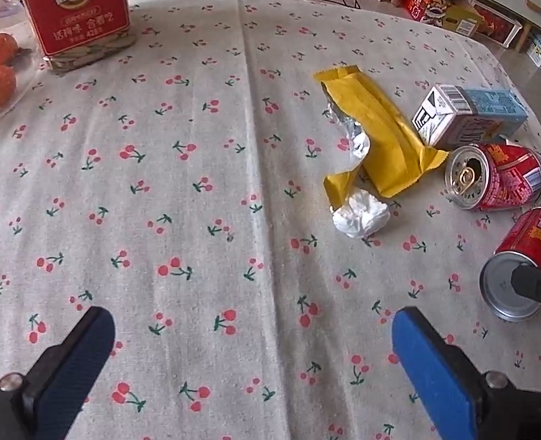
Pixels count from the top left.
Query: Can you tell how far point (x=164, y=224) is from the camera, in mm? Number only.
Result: 188
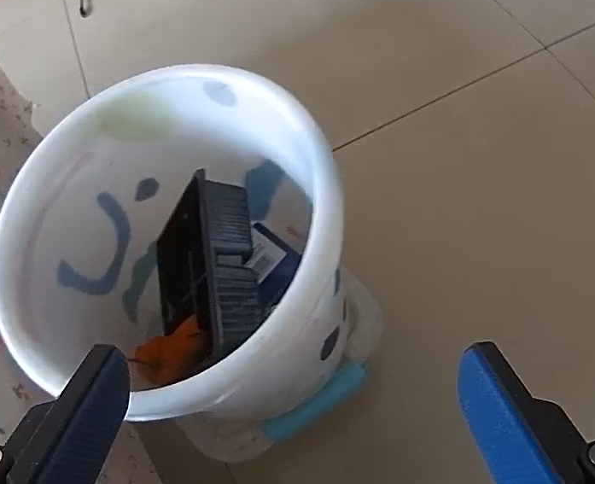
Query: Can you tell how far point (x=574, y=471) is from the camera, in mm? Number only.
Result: 70
